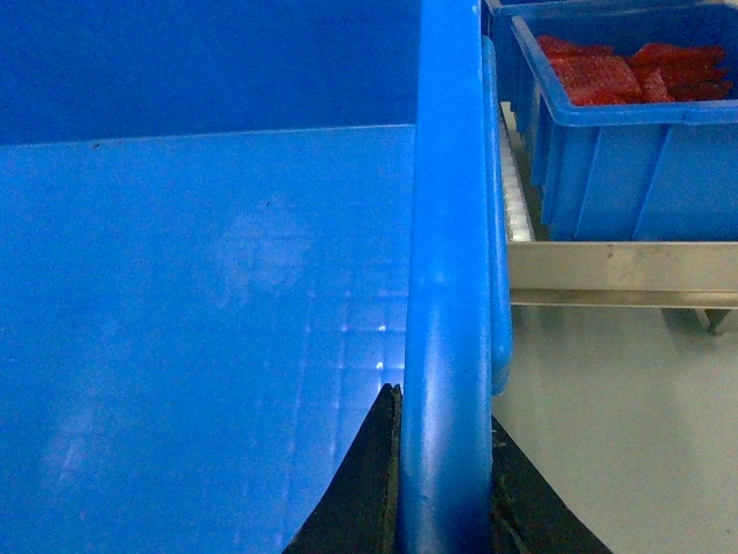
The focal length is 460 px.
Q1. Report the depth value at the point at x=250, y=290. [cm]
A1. Roughly 27.7 cm from the viewpoint.

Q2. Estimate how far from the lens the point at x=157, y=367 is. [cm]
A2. About 25.7 cm.

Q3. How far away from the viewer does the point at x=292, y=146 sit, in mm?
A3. It's 311 mm away.

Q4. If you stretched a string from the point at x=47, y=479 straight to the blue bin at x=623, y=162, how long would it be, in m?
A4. Close to 0.540 m.

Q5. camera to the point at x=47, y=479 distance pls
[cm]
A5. The camera is 24.5 cm from the point at x=47, y=479.

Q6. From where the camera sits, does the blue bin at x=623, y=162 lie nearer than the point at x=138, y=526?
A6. No

